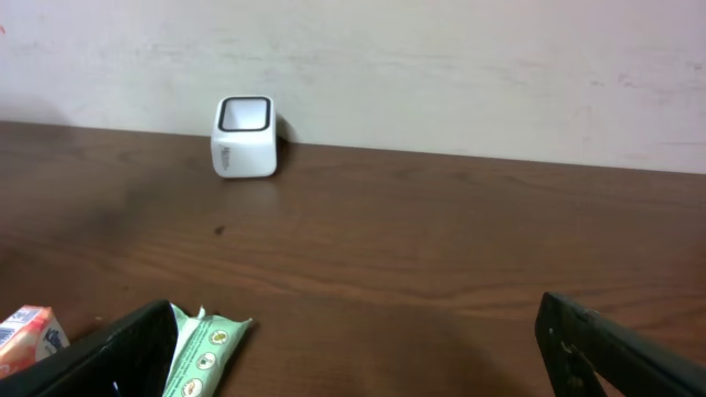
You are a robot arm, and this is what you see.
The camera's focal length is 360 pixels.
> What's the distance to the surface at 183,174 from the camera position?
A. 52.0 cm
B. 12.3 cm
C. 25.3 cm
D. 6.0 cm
A
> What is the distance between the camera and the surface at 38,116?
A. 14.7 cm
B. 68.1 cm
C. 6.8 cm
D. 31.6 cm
B
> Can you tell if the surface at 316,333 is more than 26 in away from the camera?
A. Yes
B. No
B
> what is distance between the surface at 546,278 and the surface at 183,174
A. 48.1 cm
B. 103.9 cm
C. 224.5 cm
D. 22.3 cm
A
